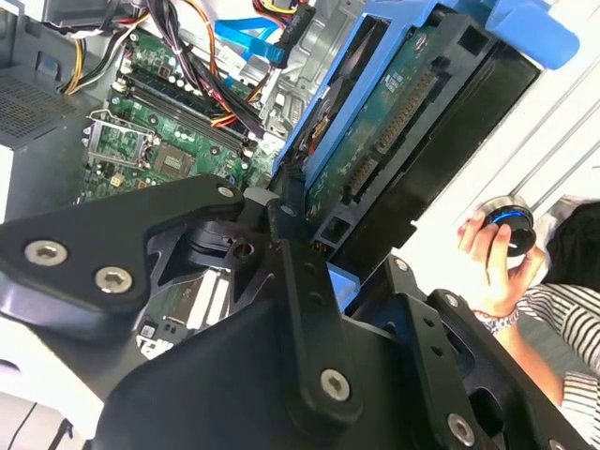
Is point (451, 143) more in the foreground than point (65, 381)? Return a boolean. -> False
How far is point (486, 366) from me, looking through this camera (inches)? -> 3.8 inches.
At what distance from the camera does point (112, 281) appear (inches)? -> 2.5 inches.
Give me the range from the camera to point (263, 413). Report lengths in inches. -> 2.3 inches.
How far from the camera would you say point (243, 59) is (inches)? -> 13.7 inches.
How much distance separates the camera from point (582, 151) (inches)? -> 17.4 inches.
